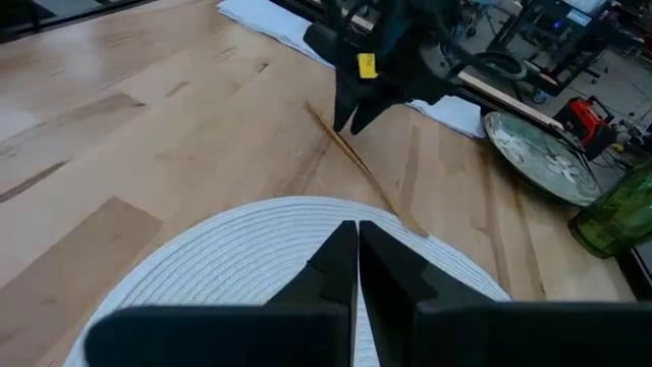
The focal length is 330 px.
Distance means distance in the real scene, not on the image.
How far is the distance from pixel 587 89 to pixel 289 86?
4.259m

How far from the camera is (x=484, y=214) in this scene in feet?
1.297

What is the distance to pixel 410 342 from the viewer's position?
0.062 m

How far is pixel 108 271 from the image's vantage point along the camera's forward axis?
204mm

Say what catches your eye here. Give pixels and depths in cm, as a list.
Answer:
- table (245, 133): 33.9 cm

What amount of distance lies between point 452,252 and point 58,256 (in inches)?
12.57

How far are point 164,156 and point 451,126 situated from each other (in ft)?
1.378

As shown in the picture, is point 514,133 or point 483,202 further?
point 514,133

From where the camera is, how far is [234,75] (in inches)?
15.92

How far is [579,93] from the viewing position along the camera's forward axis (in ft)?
11.188

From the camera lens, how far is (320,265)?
7.3 centimetres

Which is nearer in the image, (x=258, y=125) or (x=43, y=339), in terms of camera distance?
(x=43, y=339)

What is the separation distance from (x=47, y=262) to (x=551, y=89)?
4.100 metres

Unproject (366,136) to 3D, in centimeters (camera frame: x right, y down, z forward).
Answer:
(5.5, -5.9, 41.7)

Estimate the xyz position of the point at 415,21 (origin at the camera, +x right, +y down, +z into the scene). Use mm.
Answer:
(89, -154, 315)

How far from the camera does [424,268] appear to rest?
0.072m

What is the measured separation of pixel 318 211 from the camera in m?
0.301

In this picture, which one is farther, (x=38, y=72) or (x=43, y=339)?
(x=38, y=72)
